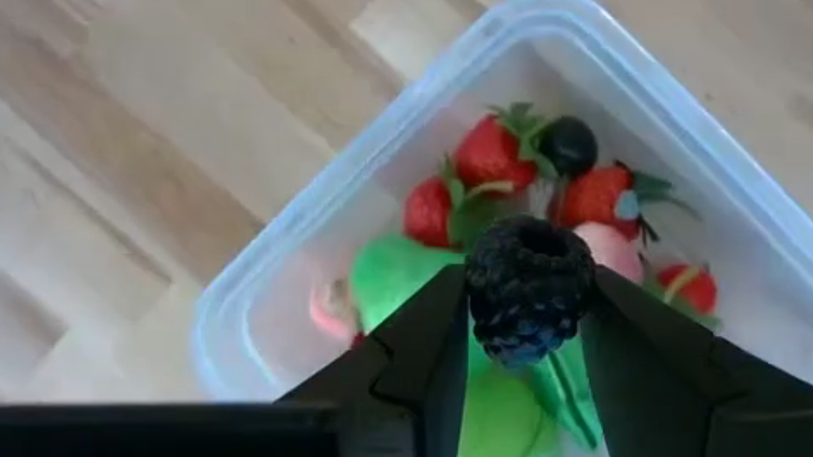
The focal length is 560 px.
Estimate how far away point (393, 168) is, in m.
0.23
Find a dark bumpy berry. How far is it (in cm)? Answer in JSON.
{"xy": [531, 261], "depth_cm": 9.7}
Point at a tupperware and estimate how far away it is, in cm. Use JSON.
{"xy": [545, 54], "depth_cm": 23.1}
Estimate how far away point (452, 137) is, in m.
0.23
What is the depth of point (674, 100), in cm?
22.0
